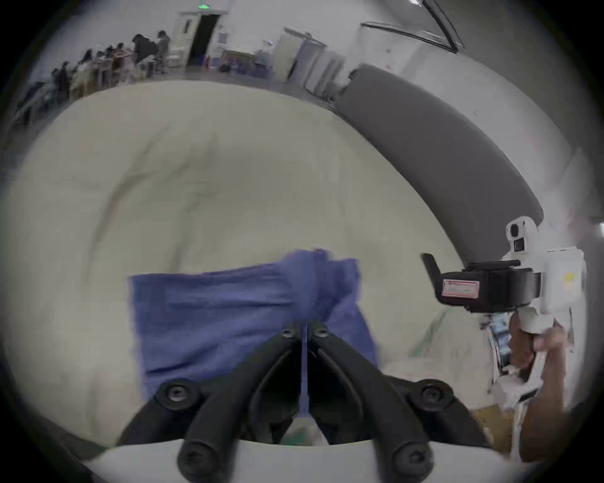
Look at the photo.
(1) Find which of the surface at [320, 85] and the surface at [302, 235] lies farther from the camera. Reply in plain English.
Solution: Looks like the surface at [320, 85].
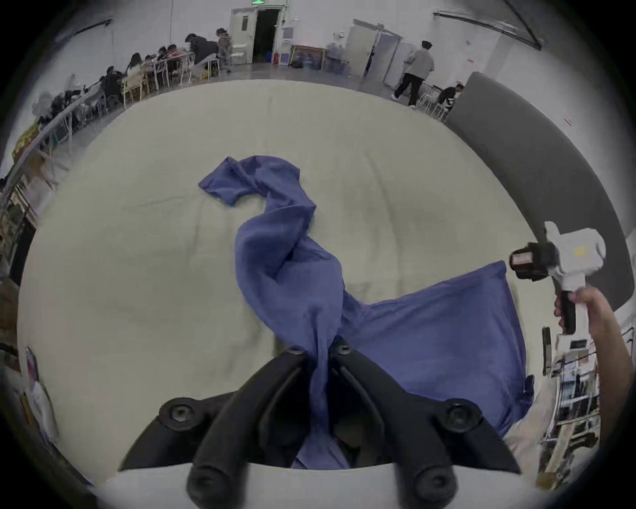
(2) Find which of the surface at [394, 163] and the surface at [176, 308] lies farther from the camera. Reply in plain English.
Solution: Looks like the surface at [394, 163].
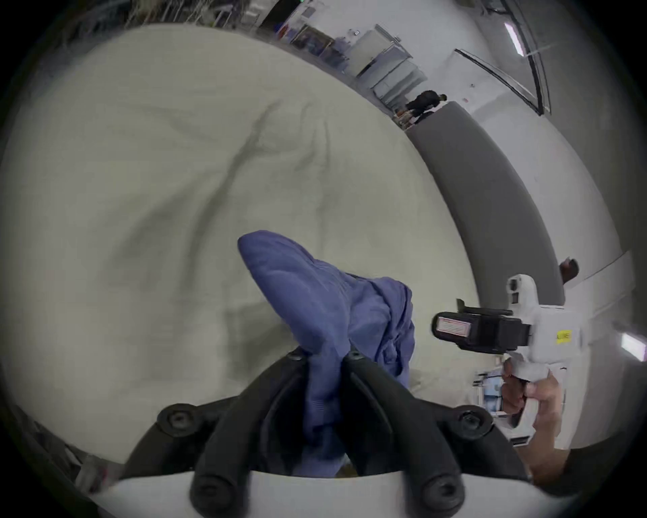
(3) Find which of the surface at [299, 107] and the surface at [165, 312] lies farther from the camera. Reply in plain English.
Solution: Looks like the surface at [299, 107].
